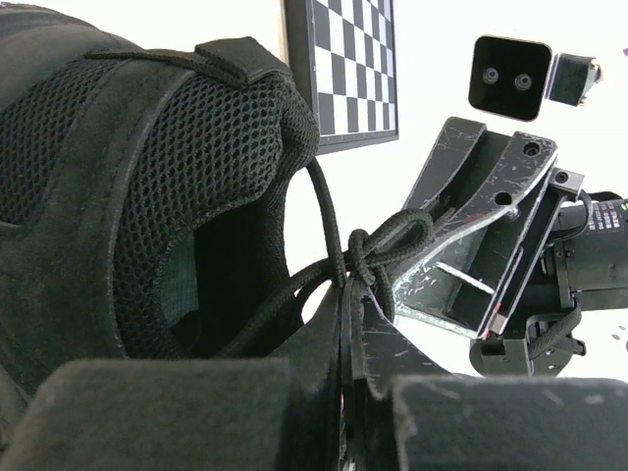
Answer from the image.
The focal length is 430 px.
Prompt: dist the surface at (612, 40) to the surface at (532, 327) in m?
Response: 0.45 m

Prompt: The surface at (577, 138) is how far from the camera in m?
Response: 0.56 m

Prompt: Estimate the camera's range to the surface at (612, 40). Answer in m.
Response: 0.51 m

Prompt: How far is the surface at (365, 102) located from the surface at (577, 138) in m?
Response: 0.32 m

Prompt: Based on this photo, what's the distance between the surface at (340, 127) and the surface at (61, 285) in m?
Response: 0.34 m

